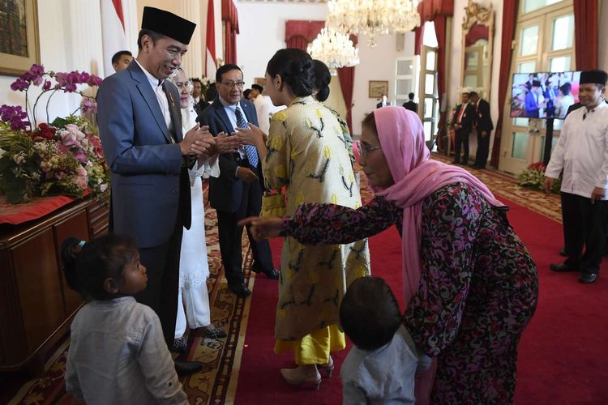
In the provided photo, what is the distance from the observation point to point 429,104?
506 inches

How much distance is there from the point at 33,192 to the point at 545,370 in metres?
2.87

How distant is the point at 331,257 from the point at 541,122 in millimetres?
7425

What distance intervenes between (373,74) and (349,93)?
3.54 feet

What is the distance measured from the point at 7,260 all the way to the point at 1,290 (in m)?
0.14

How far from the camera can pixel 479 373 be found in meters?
1.37

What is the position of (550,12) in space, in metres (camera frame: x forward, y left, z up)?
(7.68, -4.08, 3.14)

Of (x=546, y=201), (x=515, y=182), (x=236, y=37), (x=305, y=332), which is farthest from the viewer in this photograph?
(x=236, y=37)

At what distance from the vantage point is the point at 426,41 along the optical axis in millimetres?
14234

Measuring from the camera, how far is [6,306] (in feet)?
6.77

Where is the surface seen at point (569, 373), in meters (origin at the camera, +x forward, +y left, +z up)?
(2.41, -1.38, -0.89)

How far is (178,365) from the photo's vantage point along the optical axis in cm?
234

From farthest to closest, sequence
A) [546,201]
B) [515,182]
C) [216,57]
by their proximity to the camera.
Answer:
[216,57] > [515,182] > [546,201]

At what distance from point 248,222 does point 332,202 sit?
0.51m

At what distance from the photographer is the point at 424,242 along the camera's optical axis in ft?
4.24

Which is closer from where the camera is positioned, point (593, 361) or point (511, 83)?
point (593, 361)

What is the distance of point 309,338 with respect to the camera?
220 centimetres

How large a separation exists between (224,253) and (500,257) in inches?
89.5

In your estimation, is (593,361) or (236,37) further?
(236,37)

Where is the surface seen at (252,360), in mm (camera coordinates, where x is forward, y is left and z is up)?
(2506, 278, -851)

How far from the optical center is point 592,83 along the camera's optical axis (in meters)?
3.56
